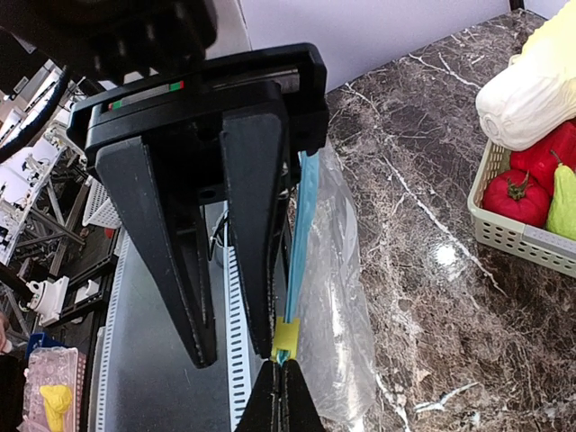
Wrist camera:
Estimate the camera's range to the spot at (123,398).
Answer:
Looks like 46.5 cm.
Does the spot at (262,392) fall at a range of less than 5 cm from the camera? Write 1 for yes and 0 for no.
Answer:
0
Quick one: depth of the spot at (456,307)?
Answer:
The spot at (456,307) sits about 29.1 cm away.
